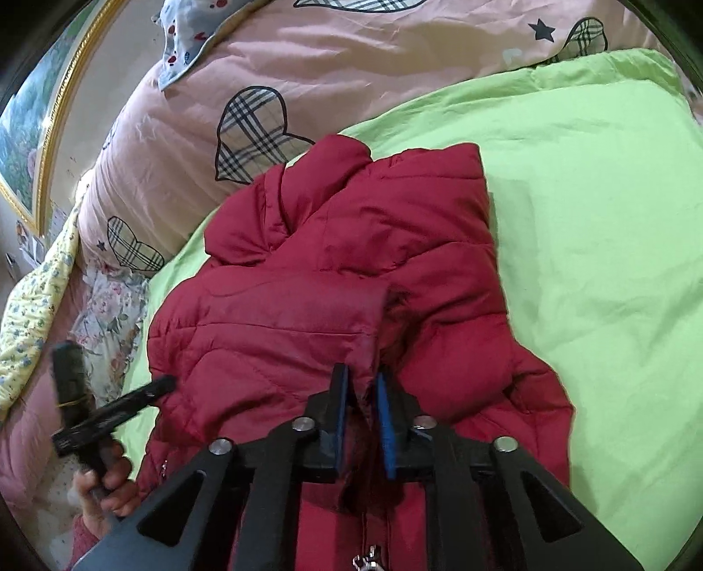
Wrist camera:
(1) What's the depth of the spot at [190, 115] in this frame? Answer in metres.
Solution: 0.294 metres or so.
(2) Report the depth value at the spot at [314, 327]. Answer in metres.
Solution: 0.133 metres or so.
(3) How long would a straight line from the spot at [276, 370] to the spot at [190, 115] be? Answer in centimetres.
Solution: I get 42.7 centimetres.
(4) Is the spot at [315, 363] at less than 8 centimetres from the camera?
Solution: No
